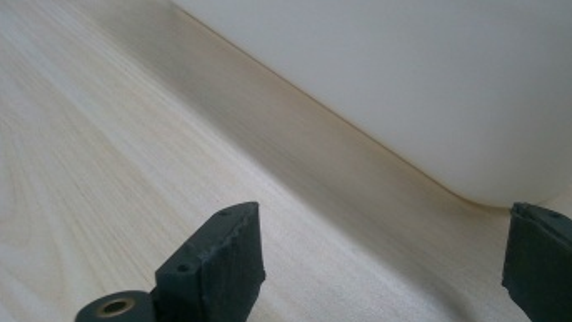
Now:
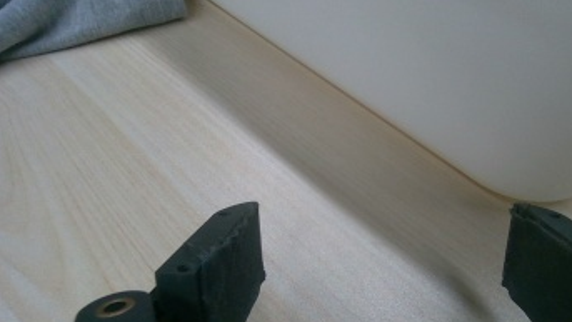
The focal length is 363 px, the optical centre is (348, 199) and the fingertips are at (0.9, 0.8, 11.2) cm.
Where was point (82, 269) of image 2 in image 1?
[80, 279]
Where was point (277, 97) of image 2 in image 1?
[263, 113]
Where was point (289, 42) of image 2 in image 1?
[273, 61]
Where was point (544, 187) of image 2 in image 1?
[519, 190]
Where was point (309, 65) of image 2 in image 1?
[292, 83]
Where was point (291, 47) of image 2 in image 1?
[275, 66]
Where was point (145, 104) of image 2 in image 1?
[140, 123]
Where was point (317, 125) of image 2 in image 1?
[301, 140]
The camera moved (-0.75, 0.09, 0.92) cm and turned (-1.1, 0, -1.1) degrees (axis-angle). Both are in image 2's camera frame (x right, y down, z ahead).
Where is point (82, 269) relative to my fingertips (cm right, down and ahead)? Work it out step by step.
Same point in image 1: (80, 279)
Lens distortion: small
Corrected for the turn = (80, 279) rotated by (1.1, 0, 1.1) degrees = (80, 267)
Shift in x = 80 − 82 = -2 px, too small to triangulate
Depth by eye ≈ 12.0 cm
Right of the camera = (x − centre x) × depth ÷ focal length = (82 − 348) × 12.0 ÷ 363 = -8.8 cm
Down from the camera = (y − centre y) × depth ÷ focal length = (269 − 199) × 12.0 ÷ 363 = 2.3 cm
From the fingertips = (right, down, depth) − fingertips = (-8.8, 2.3, 12.0) − (0.9, 0.8, 11.2) = (-9.7, 1.5, 0.8) cm
Between the fingers? no
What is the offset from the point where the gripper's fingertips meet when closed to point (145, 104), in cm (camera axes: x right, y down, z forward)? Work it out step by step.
Same point in image 1: (140, 123)
Lens distortion: small
Corrected for the turn = (140, 123) rotated by (1.1, 0, 1.1) degrees = (141, 112)
Shift in y = 112 − 104 = 8 px, too small to triangulate
Depth by eye ≈ 16.0 cm
Right of the camera = (x − centre x) × depth ÷ focal length = (145 − 348) × 16.0 ÷ 363 = -8.9 cm
Down from the camera = (y − centre y) × depth ÷ focal length = (104 − 199) × 16.0 ÷ 363 = -4.2 cm
From the fingertips = (right, down, depth) − fingertips = (-8.9, -4.2, 16.0) − (0.9, 0.8, 11.2) = (-9.8, -5.0, 4.8) cm
Between the fingers? no
